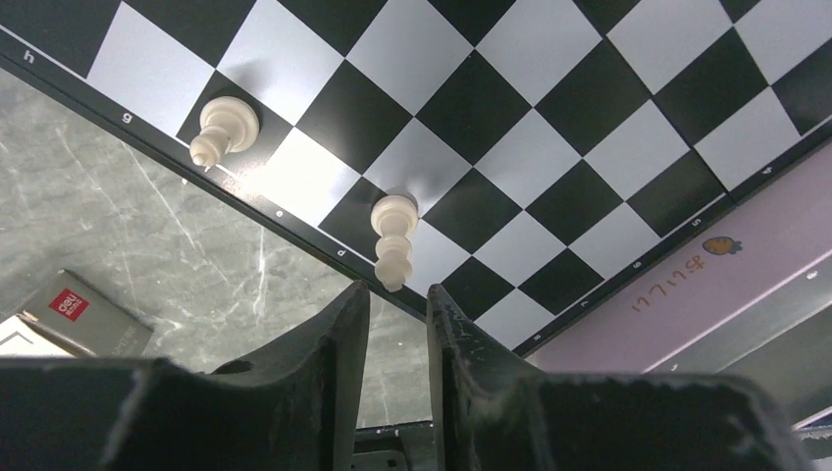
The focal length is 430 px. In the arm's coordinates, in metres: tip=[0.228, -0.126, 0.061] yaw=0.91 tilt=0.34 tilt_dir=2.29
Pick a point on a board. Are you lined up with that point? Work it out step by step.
Board: pixel (579, 123)
Spot straight below the gripper: (397, 286)
Error right in the picture: about 0.072 m
Error up in the picture: about 0.046 m
Picture right, in the arm's axes = (cos(yaw), sin(yaw)) = (cos(0.91), sin(0.91)) = (0.614, 0.790)
Picture up, in the arm's axes = (-sin(yaw), cos(yaw)) = (-0.790, 0.614)
Move = error right * picture right + error up * picture up = 0.072 * (0.614, 0.790) + 0.046 * (-0.790, 0.614) = (0.008, 0.085) m
New position = tip + move = (0.228, -0.126) + (0.008, 0.085) = (0.236, -0.041) m
Length of the move = sqrt(0.008^2 + 0.085^2) = 0.085 m
Lined up (within 0.02 m)? 0.085 >= 0.02, so no
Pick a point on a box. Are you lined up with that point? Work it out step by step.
Box: pixel (68, 313)
Spot straight below the gripper: (397, 286)
Error right in the picture: about -0.154 m
Error up in the picture: about -0.043 m
Picture right, in the arm's axes = (cos(yaw), sin(yaw)) = (cos(0.91), sin(0.91)) = (0.614, 0.790)
Picture up, in the arm's axes = (-sin(yaw), cos(yaw)) = (-0.790, 0.614)
Move = error right * picture right + error up * picture up = -0.154 * (0.614, 0.790) + (-0.043) * (-0.790, 0.614) = (-0.061, -0.148) m
New position = tip + move = (0.228, -0.126) + (-0.061, -0.148) = (0.167, -0.274) m
Length of the move = sqrt((-0.061)^2 + (-0.148)^2) = 0.160 m
Lined up (within 0.02 m)? 0.160 >= 0.02, so no
